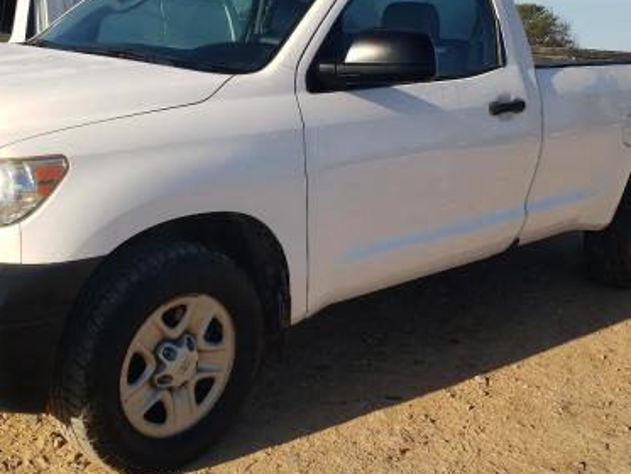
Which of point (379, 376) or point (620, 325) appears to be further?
point (620, 325)

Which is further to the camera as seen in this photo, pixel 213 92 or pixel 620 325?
pixel 620 325

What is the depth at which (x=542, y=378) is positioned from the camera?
4.49 meters

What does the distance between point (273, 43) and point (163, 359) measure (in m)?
1.29

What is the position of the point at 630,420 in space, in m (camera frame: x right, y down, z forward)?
(1.37, 0.80, 4.12)

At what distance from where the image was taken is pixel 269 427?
375 centimetres

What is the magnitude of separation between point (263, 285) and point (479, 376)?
141 centimetres

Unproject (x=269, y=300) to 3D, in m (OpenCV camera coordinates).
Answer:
(-0.18, 0.24, 3.58)

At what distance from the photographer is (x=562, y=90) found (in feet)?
15.9

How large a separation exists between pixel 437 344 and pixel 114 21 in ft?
7.45

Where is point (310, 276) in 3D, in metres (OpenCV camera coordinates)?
(-0.02, 0.15, 3.60)

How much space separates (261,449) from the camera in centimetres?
357

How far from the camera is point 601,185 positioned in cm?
527

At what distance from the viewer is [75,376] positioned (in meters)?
2.94

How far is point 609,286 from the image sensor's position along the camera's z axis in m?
5.95

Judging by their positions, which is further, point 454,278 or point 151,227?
point 454,278

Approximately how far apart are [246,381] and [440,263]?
1.25 meters

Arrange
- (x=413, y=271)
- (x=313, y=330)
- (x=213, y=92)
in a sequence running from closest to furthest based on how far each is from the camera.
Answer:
1. (x=213, y=92)
2. (x=413, y=271)
3. (x=313, y=330)

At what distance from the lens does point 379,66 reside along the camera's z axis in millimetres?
3486

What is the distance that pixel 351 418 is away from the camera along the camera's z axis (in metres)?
3.88

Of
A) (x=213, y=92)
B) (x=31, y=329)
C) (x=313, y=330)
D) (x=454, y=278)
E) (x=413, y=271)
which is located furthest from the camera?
(x=454, y=278)

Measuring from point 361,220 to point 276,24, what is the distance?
855 mm

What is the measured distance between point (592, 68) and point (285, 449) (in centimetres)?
285
